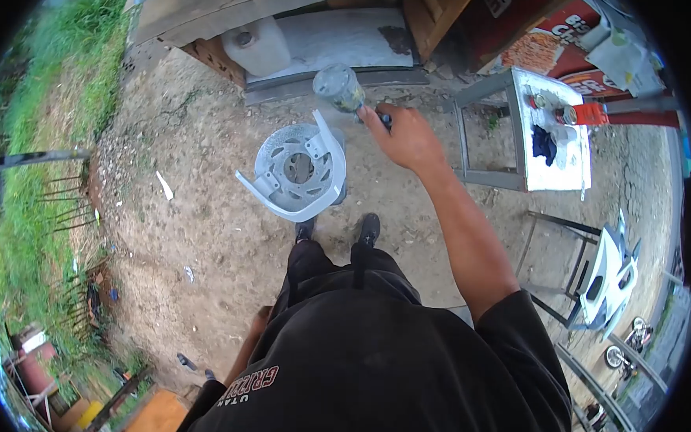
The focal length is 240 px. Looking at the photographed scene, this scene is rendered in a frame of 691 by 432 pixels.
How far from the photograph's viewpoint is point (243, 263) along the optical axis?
1542 millimetres

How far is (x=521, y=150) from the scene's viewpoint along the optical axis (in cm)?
69.1

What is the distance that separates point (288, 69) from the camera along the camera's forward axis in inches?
42.60

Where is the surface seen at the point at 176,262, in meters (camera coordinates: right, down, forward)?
(-1.371, 0.357, 1.587)

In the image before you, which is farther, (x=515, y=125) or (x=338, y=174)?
(x=515, y=125)

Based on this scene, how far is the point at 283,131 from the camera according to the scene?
60.4cm

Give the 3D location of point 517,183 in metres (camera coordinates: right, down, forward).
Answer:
(0.667, -0.135, 0.755)

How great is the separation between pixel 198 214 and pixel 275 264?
667mm

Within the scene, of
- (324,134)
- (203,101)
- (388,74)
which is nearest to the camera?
(324,134)

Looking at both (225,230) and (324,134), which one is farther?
(225,230)

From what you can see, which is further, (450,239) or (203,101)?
(203,101)

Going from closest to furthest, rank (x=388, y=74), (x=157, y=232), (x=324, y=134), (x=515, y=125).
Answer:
(x=324, y=134)
(x=515, y=125)
(x=388, y=74)
(x=157, y=232)

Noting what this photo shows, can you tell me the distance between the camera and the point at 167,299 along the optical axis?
1589 millimetres

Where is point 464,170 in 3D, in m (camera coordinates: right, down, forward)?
(0.659, -0.259, 1.208)

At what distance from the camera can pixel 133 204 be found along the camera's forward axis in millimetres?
1448

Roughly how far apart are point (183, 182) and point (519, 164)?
6.365ft

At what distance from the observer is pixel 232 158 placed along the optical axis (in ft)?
4.564

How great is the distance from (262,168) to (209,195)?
1064 millimetres

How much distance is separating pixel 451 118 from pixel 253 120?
1.228m

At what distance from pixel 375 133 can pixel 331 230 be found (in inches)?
45.33

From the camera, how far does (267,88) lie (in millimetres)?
1162

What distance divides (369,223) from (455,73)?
1095mm

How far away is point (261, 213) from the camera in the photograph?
1458mm
